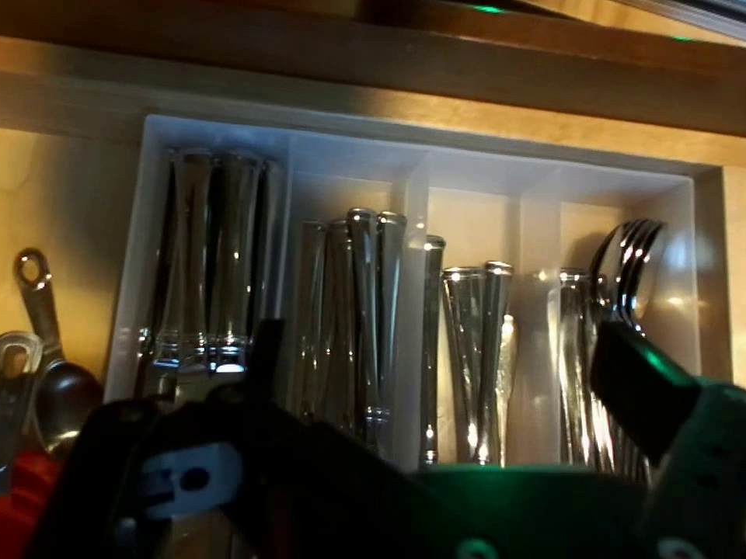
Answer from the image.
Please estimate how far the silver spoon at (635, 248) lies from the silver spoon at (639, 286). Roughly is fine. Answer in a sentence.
The Euclidean distance from the silver spoon at (635, 248) to the silver spoon at (639, 286) measures 0.02 metres.

